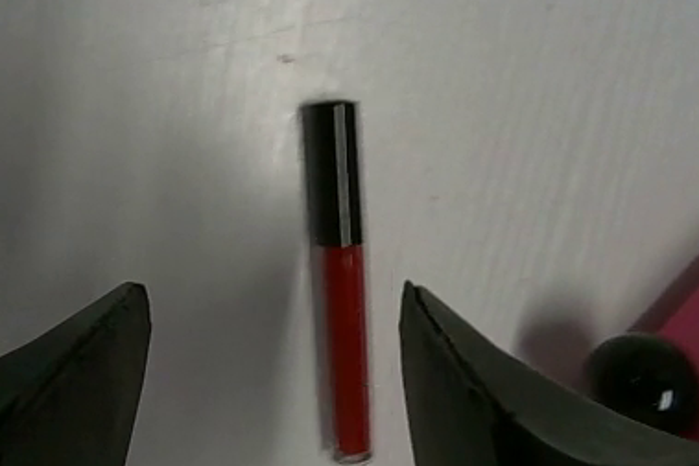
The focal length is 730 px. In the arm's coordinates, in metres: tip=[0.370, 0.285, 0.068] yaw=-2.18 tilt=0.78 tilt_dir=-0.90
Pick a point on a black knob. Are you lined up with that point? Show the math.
Black knob: pixel (640, 374)
Going straight down, the gripper lands at: (229, 253)
Error right in the image ≈ 0.102 m
Error up in the image ≈ -0.030 m
Image right, in the arm's axes = (cos(yaw), sin(yaw)) = (cos(-2.18), sin(-2.18)) = (-0.572, -0.820)
Image up, in the arm's axes = (-sin(yaw), cos(yaw)) = (0.820, -0.572)
Move = error right · image right + error up · image up = 0.102 · (-0.572, -0.820) + (-0.030) · (0.820, -0.572) = (-0.083, -0.066) m
Goal = tip + move = (0.370, 0.285) + (-0.083, -0.066) = (0.287, 0.219) m
Length of the move = √((-0.083)² + (-0.066)²) = 0.106 m
Lined up (within 0.02 m)? 0.106 ≥ 0.02, so no
